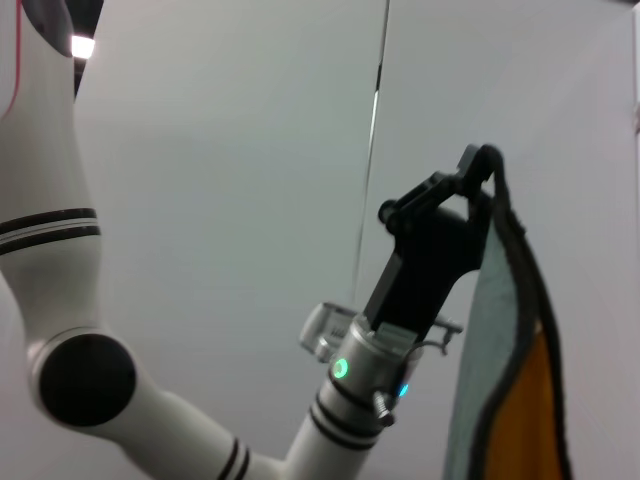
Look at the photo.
Of the surface at <396, 286> and the surface at <161, 31>, which sits deeper in the scene?
Answer: The surface at <161, 31>
Give me the depth of the surface at <90, 87>. [mm]
Answer: 762 millimetres
Say the depth of the surface at <422, 50>. [mm]
Answer: 845 millimetres
Find out if the surface at <19, 383> is farther than 1200 millimetres from the camera
Yes or no?
Answer: No
distance from camera to the surface at <326, 58>? [mm]
Answer: 821 millimetres
Depth reading at the surface at <547, 70>? [mm]
Answer: 864 millimetres
